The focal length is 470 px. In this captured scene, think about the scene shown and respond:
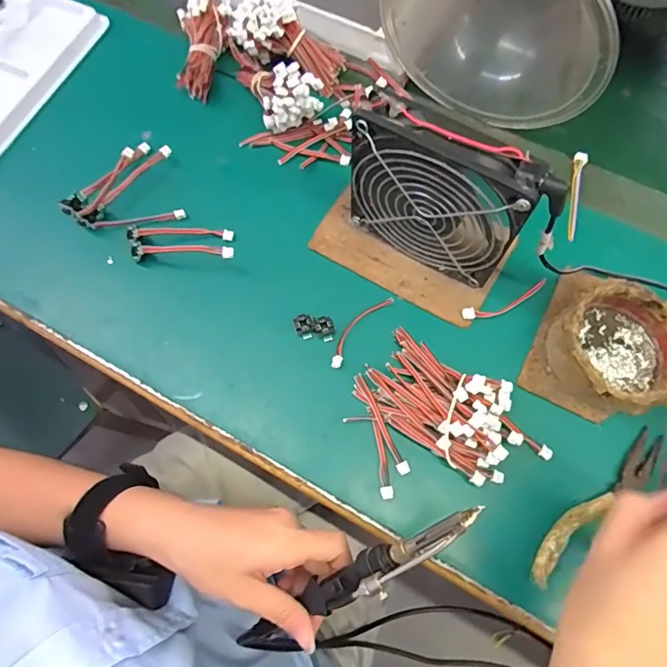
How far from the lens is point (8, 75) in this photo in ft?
1.450

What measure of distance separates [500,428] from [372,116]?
221 mm

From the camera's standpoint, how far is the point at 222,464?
466mm

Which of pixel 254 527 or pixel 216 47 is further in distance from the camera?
pixel 216 47

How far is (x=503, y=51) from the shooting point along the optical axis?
39.0 centimetres

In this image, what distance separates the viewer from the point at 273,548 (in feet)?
0.970

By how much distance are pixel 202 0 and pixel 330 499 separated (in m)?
0.431

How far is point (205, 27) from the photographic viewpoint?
425mm

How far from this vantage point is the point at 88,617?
25.2 centimetres

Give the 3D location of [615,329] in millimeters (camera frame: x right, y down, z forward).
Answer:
(213, -3, 356)

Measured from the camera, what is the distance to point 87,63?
46.1 cm

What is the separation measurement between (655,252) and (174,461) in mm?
473

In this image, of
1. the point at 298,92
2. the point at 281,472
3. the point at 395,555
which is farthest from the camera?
the point at 298,92

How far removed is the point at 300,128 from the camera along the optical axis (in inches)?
16.58

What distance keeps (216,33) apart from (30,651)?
47.0 centimetres

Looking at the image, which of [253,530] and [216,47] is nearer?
[253,530]

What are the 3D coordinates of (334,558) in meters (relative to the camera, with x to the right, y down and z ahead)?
(0.001, 0.146, 0.308)

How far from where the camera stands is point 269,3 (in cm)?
40.0

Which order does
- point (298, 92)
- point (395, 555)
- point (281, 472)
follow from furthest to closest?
point (298, 92), point (281, 472), point (395, 555)

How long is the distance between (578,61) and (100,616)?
46.7cm

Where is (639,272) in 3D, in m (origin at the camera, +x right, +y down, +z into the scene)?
(0.247, -0.049, 0.380)

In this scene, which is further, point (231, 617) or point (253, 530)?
point (231, 617)

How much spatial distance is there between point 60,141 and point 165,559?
39.6cm
